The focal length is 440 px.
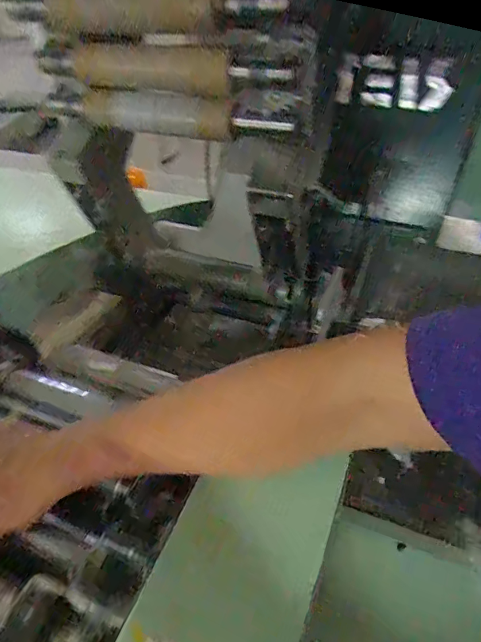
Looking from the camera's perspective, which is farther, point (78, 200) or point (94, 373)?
point (78, 200)

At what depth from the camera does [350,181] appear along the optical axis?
0.49 metres

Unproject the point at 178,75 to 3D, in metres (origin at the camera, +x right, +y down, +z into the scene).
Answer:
(-0.056, -0.221, 0.398)

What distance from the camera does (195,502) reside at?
288 millimetres

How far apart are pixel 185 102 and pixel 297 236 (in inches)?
6.48

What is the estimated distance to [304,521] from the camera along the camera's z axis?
0.28 m

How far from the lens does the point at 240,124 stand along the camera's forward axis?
0.40 metres

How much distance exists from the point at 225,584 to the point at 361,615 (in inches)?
3.21

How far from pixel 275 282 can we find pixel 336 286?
72 millimetres

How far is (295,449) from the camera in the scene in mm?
286

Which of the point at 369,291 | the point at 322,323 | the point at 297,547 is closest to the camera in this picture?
the point at 297,547

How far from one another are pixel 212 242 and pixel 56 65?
36.6 cm

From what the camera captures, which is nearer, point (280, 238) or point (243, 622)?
point (243, 622)

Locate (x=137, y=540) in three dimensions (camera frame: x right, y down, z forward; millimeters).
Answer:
(-68, 145, 291)

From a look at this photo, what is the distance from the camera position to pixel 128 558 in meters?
0.28

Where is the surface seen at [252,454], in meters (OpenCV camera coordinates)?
(0.008, 0.088, 0.291)

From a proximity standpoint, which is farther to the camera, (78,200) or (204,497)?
(78,200)

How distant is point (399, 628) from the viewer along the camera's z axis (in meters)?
0.26

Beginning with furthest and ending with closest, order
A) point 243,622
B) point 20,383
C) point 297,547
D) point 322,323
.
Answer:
point 322,323 → point 20,383 → point 297,547 → point 243,622

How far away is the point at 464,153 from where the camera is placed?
31.1 cm

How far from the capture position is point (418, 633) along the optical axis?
0.26m

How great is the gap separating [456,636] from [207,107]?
430 millimetres

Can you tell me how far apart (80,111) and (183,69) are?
14.1 cm
